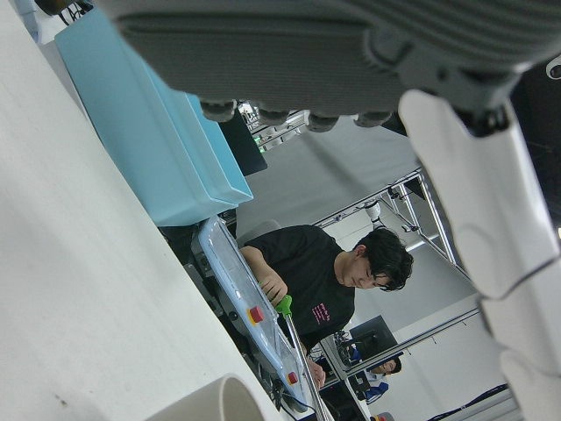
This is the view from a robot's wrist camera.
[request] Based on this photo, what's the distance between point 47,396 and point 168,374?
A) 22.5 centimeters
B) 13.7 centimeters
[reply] B
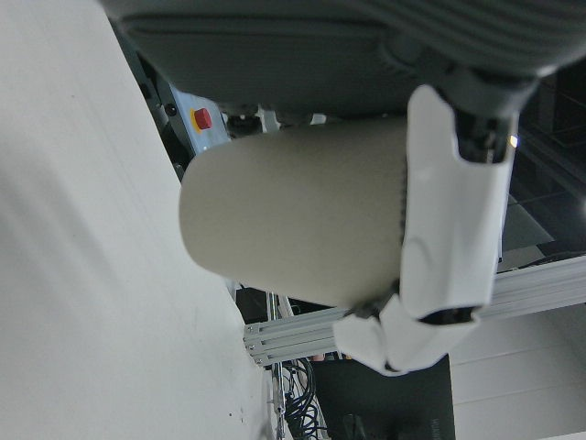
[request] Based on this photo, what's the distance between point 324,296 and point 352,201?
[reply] 2.7 centimeters
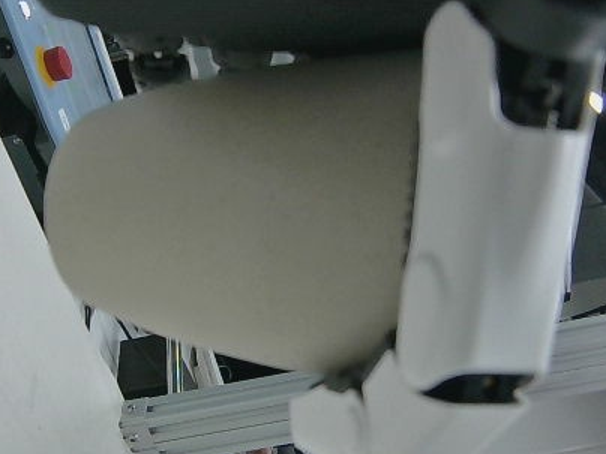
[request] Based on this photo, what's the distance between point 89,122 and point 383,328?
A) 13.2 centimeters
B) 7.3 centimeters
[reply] B
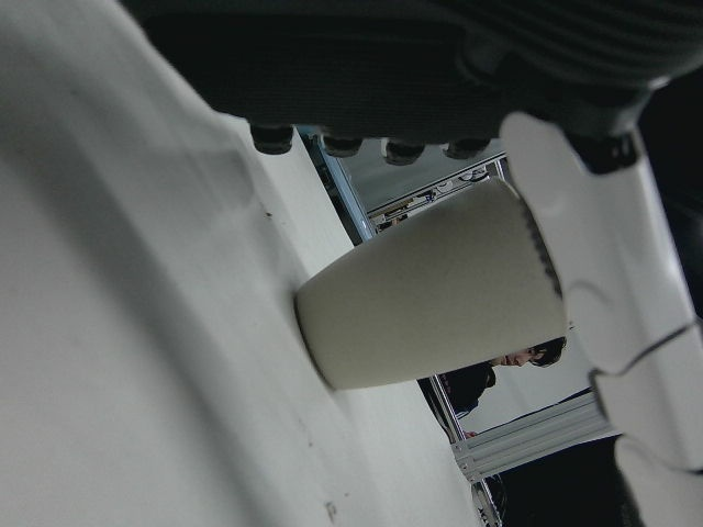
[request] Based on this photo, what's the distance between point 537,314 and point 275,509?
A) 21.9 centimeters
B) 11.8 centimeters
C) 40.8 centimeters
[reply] B
